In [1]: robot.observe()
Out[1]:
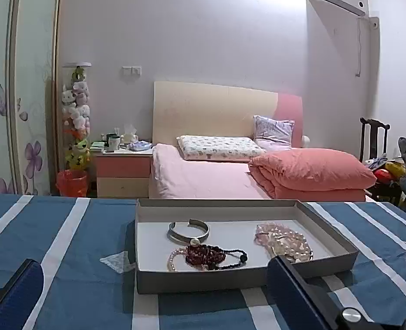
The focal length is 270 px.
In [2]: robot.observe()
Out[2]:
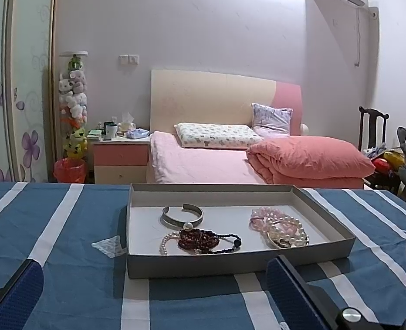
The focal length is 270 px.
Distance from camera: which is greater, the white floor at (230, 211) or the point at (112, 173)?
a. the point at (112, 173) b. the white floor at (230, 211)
a
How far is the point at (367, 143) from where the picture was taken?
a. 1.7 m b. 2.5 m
b
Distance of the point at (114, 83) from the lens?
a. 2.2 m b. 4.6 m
a
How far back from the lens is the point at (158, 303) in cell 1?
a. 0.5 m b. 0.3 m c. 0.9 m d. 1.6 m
b
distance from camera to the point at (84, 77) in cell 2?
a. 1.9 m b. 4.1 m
a
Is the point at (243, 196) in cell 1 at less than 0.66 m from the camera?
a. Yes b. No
b
